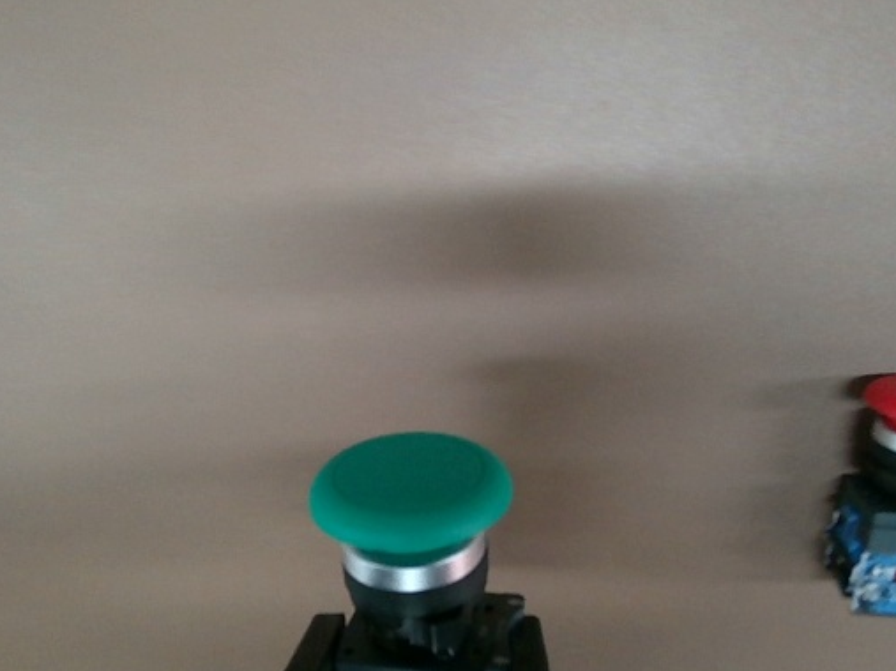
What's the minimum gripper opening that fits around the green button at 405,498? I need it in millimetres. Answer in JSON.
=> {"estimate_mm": 38}
